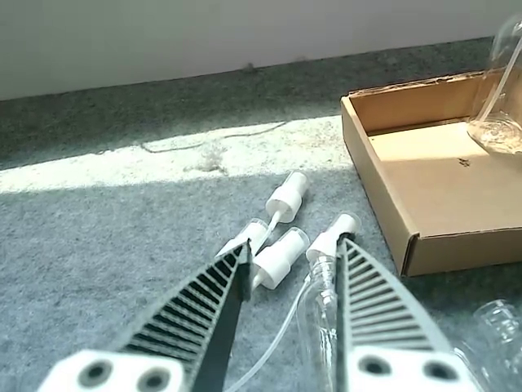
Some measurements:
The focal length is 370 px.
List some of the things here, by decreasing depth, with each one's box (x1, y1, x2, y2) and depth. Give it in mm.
1. clear plastic bottle: [468, 14, 522, 154], 307 mm
2. brown cardboard box: [342, 74, 522, 275], 265 mm
3. clear plastic bottle: [297, 256, 337, 392], 224 mm
4. clear plastic bottle: [474, 300, 522, 391], 204 mm

